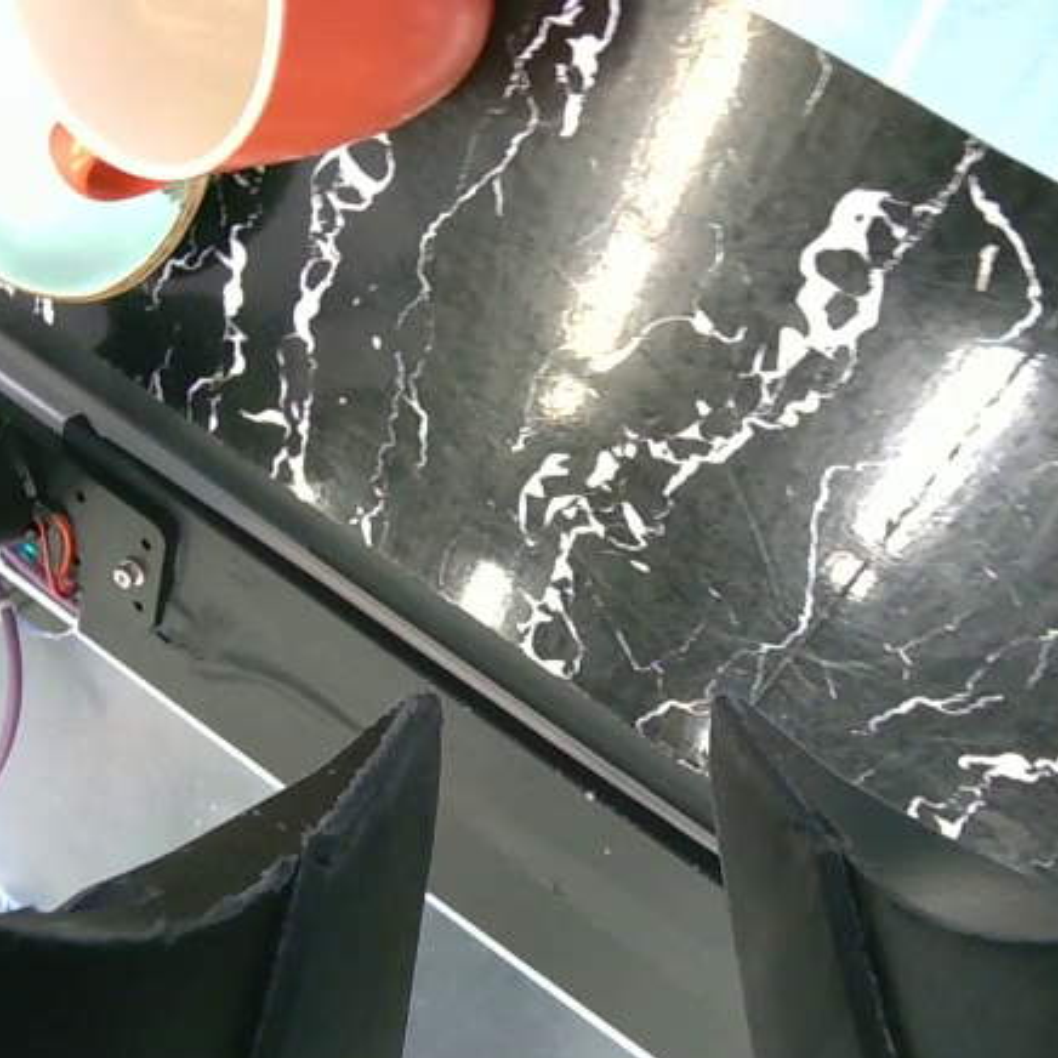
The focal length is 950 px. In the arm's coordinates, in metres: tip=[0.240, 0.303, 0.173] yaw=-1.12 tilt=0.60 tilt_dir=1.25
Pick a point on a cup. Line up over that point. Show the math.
Cup: at (171, 90)
Where the gripper would land: (819, 435)
Offset right in the picture ≈ -0.134 m
Offset up in the picture ≈ 0.092 m
Picture right, in the arm's axes = (cos(yaw), sin(yaw)) = (cos(-1.12), sin(-1.12)) = (0.436, -0.900)
Picture up, in the arm's axes = (-sin(yaw), cos(yaw)) = (0.900, 0.436)
Move = offset right * picture right + offset up * picture up = -0.134 * (0.436, -0.900) + 0.092 * (0.900, 0.436) = (0.024, 0.161) m
New position = tip + move = (0.240, 0.303) + (0.024, 0.161) = (0.264, 0.464) m
Distance to move = sqrt(0.024^2 + 0.161^2) = 0.163 m
Lined up to begin with (within 0.02 m)? 0.163 >= 0.02, so no
